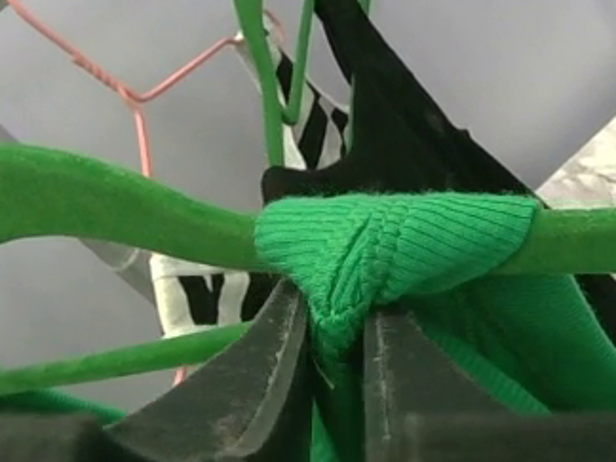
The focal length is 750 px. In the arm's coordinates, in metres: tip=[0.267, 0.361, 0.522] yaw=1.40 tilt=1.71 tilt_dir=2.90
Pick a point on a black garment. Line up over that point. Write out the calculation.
Black garment: at (409, 149)
Spot straight below the gripper: (343, 291)
Error right in the image: about -0.071 m, after correcting for the viewing angle (in raw pixels, the point is right of the landing spot)
Error up in the image: about 0.306 m
Image right, in the arm's axes = (cos(yaw), sin(yaw)) = (cos(1.40), sin(1.40)) = (0.170, 0.985)
Image up, in the arm's axes = (-sin(yaw), cos(yaw)) = (-0.985, 0.170)
Move = error right * image right + error up * image up = -0.071 * (0.170, 0.985) + 0.306 * (-0.985, 0.170) = (-0.313, -0.018) m
New position = tip + move = (0.267, 0.361) + (-0.313, -0.018) = (-0.046, 0.343) m
Distance to move = sqrt((-0.313)^2 + (-0.018)^2) = 0.314 m
Lined up before moving (within 0.02 m)? 0.314 >= 0.02, so no
